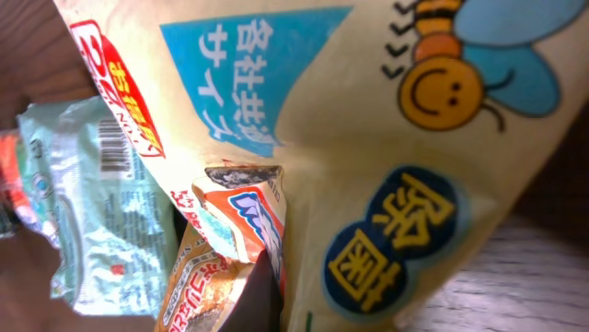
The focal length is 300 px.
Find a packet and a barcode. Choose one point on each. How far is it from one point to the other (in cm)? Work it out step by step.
Packet: at (101, 204), depth ≈ 13.3 cm
Barcode: at (115, 148), depth ≈ 13.1 cm
Offset in the image plane ≈ 2.6 cm
Depth offset = 13.3 - 13.1 = 0.2 cm
Straight-line distance = √(offset in the image plane² + depth offset²) = √(2.6² + 0.2²) = 2.6 cm
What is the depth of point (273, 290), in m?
0.07
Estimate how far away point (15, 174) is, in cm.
19.3
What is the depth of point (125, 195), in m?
0.13
